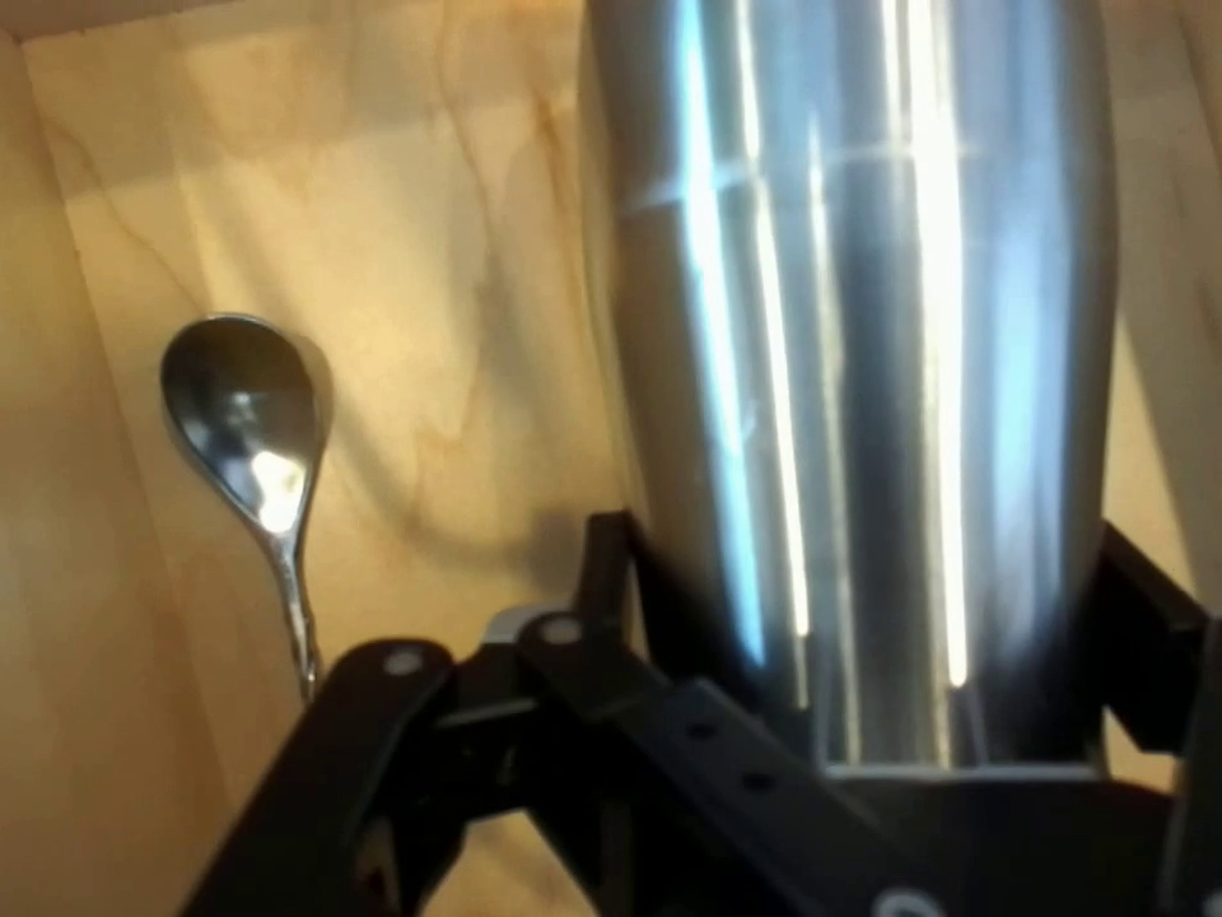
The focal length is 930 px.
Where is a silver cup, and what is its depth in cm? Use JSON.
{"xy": [852, 176], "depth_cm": 12.1}
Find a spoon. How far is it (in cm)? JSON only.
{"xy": [236, 383], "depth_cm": 17.2}
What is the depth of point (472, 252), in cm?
19.1
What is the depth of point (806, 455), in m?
0.128
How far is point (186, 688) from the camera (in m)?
0.179
